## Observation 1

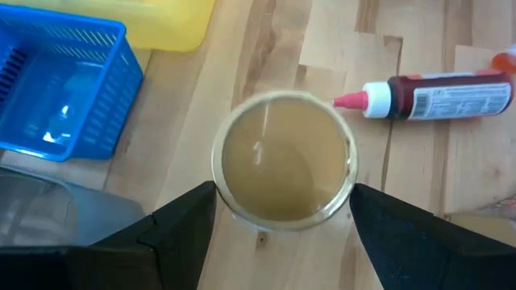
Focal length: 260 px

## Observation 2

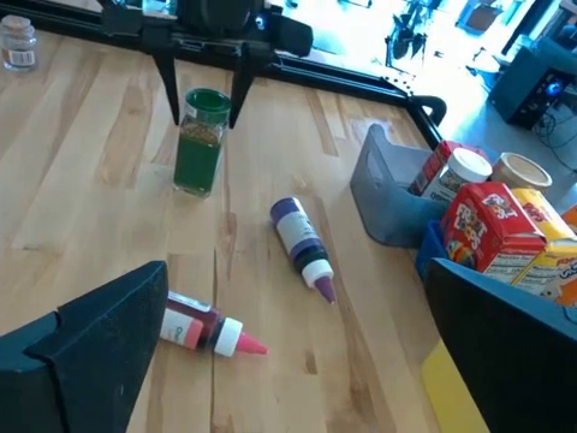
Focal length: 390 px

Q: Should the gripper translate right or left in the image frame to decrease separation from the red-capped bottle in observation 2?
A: left
